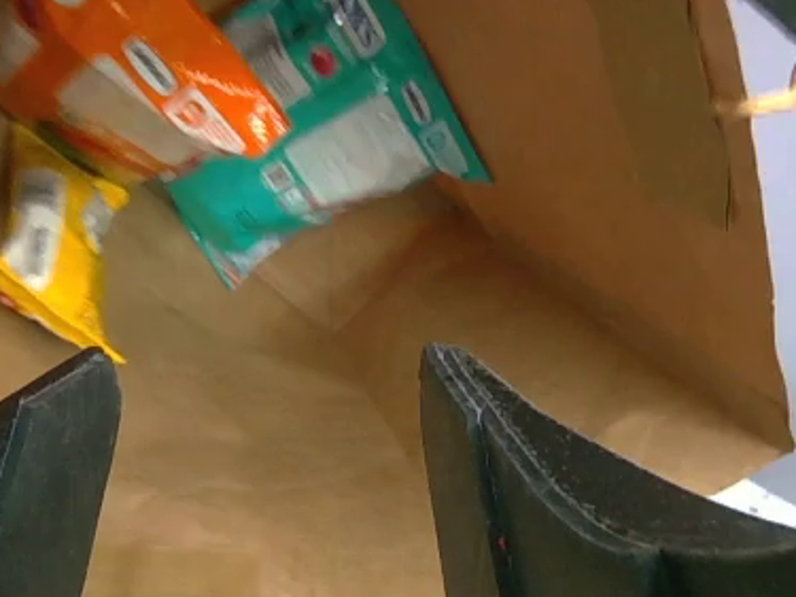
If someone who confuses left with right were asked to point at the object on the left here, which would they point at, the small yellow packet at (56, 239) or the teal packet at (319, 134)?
the teal packet
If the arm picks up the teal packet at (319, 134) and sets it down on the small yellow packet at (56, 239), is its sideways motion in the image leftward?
yes
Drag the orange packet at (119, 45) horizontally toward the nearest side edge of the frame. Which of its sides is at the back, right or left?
right
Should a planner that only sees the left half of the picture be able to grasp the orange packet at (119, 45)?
yes
